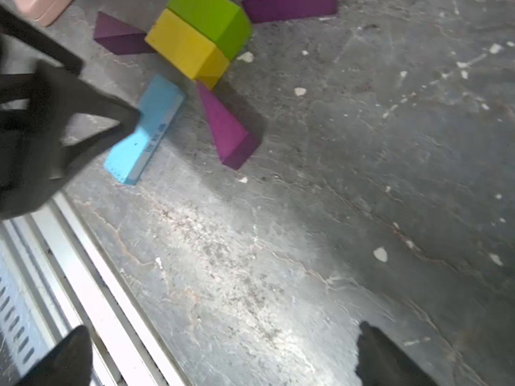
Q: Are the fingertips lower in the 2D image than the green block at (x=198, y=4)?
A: Yes.
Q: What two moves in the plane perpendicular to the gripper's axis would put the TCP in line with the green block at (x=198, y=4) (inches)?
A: It's 1.0 inches left and 3.1 inches up.
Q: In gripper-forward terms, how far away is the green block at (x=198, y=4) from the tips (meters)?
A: Something like 0.196 meters.
